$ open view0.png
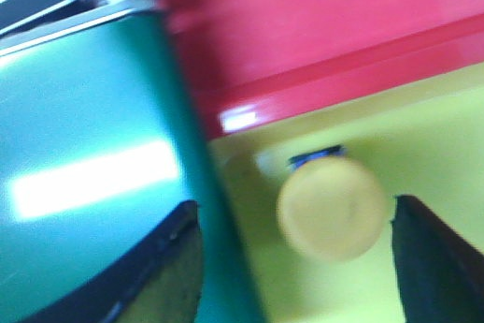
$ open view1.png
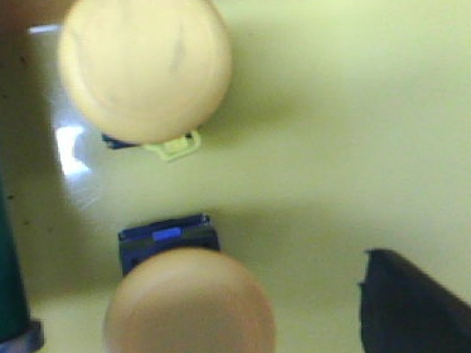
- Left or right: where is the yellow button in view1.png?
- left
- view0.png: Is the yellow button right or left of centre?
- right
